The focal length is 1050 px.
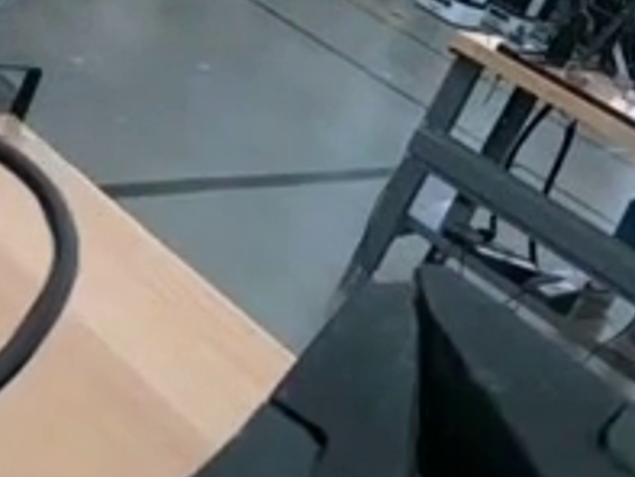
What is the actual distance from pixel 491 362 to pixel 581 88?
269.0 centimetres

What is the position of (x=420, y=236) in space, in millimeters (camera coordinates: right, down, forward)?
(313, -10, 3185)

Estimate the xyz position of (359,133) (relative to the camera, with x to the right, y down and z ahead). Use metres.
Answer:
(0.177, -0.449, 4.399)

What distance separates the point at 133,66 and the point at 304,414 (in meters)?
3.977

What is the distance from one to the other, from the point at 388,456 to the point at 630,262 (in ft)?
8.712

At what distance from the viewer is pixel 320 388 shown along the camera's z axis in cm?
7.7

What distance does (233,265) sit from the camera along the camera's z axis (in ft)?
9.511

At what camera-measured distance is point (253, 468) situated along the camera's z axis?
66 mm

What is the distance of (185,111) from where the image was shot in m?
3.763

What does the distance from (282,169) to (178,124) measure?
0.394 metres

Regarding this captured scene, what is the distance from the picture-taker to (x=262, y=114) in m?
4.089

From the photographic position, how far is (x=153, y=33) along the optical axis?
4.385 meters

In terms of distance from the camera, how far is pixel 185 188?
318.9 cm

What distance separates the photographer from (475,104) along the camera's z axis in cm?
330.8

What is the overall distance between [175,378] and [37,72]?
22.8 cm

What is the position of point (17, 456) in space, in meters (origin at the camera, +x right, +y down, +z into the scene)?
(-0.097, 0.070, 0.343)

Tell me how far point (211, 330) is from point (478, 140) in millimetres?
2798

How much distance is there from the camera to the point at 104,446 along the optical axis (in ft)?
1.204
